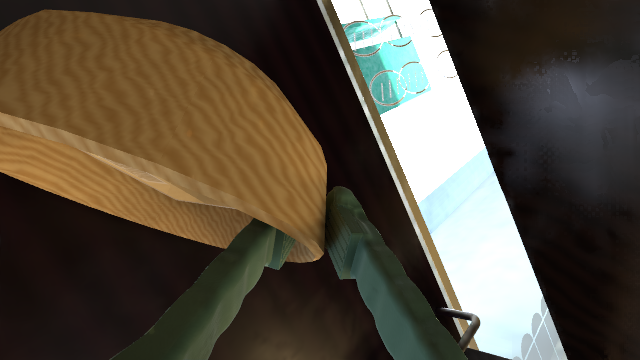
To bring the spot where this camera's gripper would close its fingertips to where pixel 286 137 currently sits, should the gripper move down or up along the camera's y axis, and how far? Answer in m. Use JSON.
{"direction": "up", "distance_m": 0.033}

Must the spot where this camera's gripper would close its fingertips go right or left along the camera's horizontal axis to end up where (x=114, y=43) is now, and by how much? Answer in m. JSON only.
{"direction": "left", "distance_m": 0.062}

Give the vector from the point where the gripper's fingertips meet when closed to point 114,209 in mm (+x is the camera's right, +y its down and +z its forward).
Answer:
(-141, 4, 46)

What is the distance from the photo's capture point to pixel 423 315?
10.2 cm

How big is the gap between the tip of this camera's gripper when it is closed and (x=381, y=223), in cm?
25.1

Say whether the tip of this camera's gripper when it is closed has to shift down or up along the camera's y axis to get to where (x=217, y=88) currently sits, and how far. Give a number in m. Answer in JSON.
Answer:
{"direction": "up", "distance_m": 0.047}

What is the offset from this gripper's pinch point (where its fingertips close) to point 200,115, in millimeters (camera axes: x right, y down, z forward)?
(-35, -36, -77)

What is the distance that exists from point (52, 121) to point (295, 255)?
14.0cm

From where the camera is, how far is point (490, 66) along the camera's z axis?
1.037 ft

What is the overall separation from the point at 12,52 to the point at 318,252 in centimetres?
12.7

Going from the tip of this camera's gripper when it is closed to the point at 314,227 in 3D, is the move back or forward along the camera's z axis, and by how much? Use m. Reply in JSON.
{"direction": "back", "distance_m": 0.044}

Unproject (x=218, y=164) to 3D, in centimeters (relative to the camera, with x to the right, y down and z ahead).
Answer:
(-3.1, -0.5, 9.7)

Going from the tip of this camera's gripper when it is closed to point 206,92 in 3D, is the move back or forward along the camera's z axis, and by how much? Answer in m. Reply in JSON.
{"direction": "back", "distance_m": 0.072}

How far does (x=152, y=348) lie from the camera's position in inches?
2.91

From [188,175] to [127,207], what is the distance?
171 mm

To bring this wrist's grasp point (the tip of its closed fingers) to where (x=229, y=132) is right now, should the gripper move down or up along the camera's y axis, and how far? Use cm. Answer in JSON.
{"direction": "up", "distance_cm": 3.2}

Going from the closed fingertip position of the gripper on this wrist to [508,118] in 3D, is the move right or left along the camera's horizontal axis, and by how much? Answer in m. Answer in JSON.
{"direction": "right", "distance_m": 0.194}

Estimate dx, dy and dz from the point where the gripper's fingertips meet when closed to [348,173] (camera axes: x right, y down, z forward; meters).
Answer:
(0.038, -0.024, 0.215)

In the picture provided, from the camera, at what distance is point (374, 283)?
0.402 feet

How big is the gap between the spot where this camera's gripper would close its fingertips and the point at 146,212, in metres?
0.14
